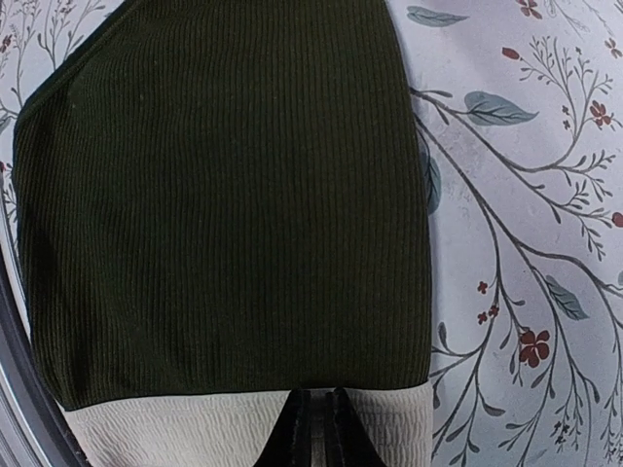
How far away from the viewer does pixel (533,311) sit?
0.099 m.

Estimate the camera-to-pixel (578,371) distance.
0.096 m.

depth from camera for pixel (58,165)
0.115 m.

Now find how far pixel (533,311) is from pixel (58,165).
0.202 m.

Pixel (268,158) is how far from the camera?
0.107 m.

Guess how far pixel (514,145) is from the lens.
0.103 m.

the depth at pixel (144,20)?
0.111 m.

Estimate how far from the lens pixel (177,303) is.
0.108 m.

